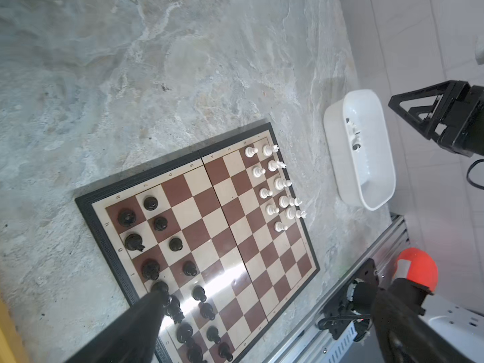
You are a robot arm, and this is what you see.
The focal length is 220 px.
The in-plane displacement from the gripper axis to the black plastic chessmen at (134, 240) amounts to 5.9 inches left and 3.6 inches down.
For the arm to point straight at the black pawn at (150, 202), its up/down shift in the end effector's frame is 2.5 inches down.
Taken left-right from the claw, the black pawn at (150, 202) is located 5.5 inches left.
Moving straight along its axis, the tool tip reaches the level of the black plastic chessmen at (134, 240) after 5.5 inches.
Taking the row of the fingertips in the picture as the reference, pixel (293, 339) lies below it.
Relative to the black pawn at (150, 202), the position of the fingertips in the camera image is lower.
